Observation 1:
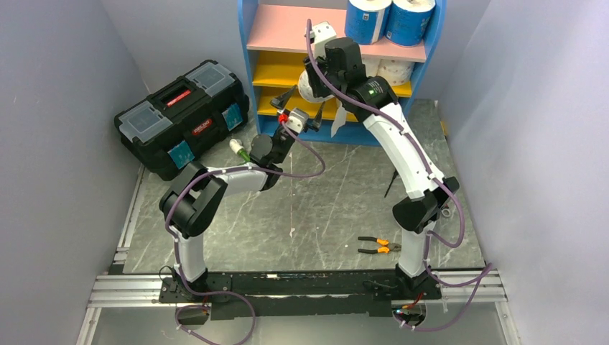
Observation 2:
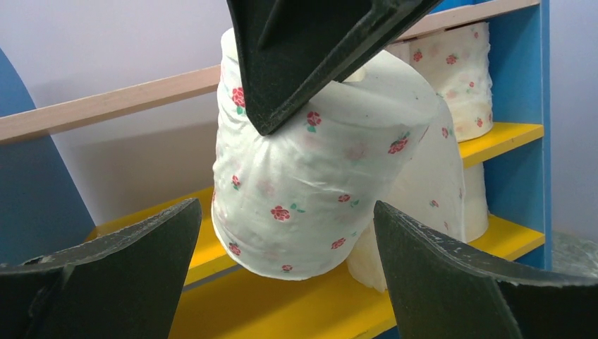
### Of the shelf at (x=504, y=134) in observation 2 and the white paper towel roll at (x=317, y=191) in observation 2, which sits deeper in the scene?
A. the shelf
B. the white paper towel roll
A.

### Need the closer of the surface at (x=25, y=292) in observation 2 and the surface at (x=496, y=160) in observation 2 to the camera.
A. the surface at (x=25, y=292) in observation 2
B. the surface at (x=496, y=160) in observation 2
A.

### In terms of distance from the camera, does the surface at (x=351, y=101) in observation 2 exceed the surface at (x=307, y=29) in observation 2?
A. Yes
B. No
A.

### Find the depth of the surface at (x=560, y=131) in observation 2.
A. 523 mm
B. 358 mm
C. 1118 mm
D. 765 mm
A.

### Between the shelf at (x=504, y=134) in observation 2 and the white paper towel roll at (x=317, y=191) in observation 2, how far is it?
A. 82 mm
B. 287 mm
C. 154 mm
B.

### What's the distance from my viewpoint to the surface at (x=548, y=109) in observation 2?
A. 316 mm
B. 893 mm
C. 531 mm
A.

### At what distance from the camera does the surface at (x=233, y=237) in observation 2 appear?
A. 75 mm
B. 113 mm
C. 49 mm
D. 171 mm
D.

